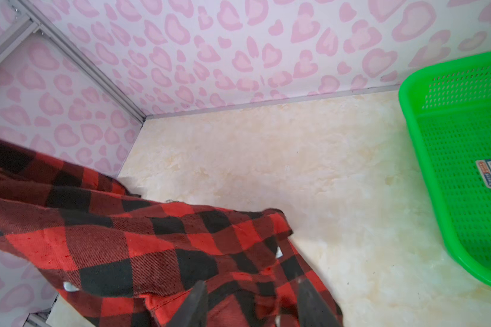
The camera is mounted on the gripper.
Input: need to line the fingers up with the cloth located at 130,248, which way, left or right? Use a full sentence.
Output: Compared with the jaws, the cloth located at 130,248 is off to the left.
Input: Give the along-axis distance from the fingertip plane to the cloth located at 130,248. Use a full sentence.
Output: Only counting the approach direction, the cloth located at 130,248 is forward of the fingertip plane by 67 mm.
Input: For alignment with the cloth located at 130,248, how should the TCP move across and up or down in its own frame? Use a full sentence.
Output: To line the gripper up with the cloth located at 130,248 in its own frame, it should move 101 mm left and 40 mm down.
